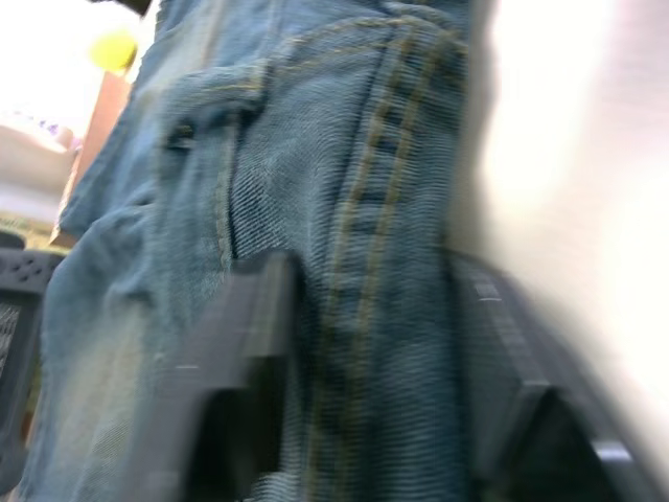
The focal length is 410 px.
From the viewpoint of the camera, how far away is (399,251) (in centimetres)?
8.5

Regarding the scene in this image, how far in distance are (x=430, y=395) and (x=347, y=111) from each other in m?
0.07

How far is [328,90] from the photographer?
0.10 metres

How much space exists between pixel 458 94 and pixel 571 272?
0.05 meters

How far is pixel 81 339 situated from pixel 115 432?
8.6 cm

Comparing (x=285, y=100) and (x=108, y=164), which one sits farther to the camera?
(x=108, y=164)

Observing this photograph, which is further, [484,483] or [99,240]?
[99,240]

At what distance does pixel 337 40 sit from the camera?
0.11m

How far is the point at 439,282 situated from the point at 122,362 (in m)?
0.14

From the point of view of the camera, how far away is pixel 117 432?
5.89 inches

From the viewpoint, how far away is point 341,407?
0.08 m

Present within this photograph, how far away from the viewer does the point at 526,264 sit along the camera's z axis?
87mm

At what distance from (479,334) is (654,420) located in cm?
3.2

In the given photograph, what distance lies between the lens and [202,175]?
12.2 cm

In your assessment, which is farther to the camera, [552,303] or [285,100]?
[285,100]

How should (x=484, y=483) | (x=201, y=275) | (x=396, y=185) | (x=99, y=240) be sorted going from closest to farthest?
(x=484, y=483) → (x=396, y=185) → (x=201, y=275) → (x=99, y=240)

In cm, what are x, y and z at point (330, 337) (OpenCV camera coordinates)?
(0.0, 1.7, 8.1)

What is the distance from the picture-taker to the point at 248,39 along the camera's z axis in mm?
149

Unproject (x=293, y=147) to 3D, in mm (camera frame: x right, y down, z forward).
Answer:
(-10, -26, 106)

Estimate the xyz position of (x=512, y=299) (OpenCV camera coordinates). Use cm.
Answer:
(3.1, 0.9, 7.0)

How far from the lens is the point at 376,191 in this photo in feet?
0.29

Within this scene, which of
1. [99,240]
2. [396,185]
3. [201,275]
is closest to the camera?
[396,185]

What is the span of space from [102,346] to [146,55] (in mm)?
208
